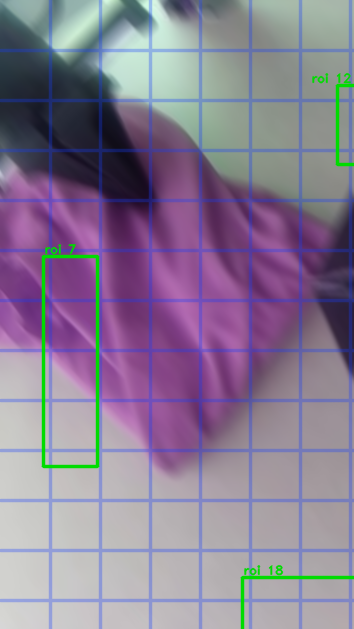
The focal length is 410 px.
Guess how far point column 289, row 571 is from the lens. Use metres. 0.17 m
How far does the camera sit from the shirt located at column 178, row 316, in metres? 0.21 m
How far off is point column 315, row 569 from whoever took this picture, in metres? 0.17 m
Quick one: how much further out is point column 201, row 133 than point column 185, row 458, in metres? 0.11 m
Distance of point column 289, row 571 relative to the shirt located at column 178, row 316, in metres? 0.15 m
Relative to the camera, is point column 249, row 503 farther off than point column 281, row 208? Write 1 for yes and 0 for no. 0
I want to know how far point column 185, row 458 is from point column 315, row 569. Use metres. 0.09 m
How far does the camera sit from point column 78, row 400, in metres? 0.26 m
